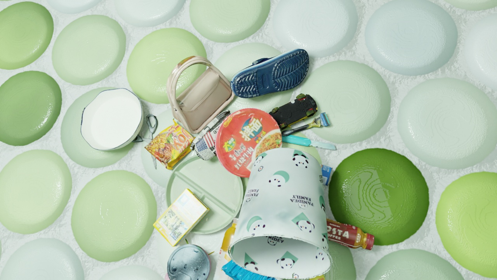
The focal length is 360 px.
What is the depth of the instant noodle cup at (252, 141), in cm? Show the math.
Opposite edges: (221, 164), (271, 115)
Actual size ≈ 19.6 cm
Apparent size = √((271 - 221)² + (164 - 115)²) = 70 px
Distance from the camera = focal length × actual size / apparent size = 360 × 19.6 / 70 = 100.8 cm
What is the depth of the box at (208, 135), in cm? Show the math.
Opposite edges: (230, 112), (196, 155)
Actual size ≈ 15.7 cm
Apparent size = √((230 - 196)² + (155 - 112)²) = 55 px
Distance from the camera = focal length × actual size / apparent size = 360 × 15.7 / 55 = 102.8 cm
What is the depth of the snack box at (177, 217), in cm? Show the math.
Opposite edges: (199, 199), (163, 236)
Actual size ≈ 14.5 cm
Apparent size = √((199 - 163)² + (236 - 199)²) = 52 px
Distance from the camera = focal length × actual size / apparent size = 360 × 14.5 / 52 = 100.4 cm
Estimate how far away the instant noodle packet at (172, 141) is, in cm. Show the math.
Opposite edges: (156, 159), (186, 130)
Actual size ≈ 12.5 cm
Apparent size = √((186 - 156)² + (159 - 130)²) = 42 px
Distance from the camera = focal length × actual size / apparent size = 360 × 12.5 / 42 = 107.1 cm
